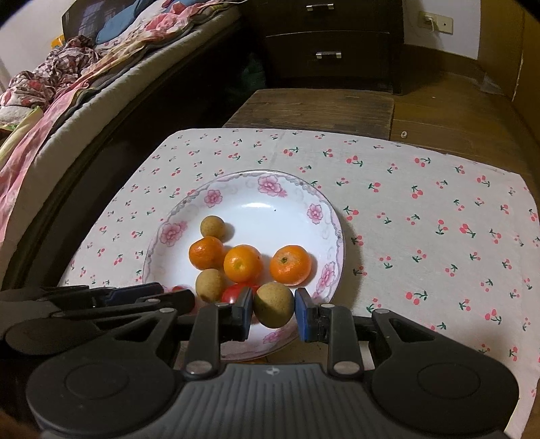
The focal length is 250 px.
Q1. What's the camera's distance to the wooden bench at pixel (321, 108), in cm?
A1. Approximately 37.3 cm

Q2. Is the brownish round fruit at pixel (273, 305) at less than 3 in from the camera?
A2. Nope

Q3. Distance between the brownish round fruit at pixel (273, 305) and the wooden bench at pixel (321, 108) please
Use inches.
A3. Approximately 13.9 in

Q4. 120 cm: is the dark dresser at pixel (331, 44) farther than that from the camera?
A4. Nope

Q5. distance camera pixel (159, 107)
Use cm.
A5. Approximately 47.7 cm

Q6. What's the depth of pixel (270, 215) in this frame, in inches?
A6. Approximately 9.9 in

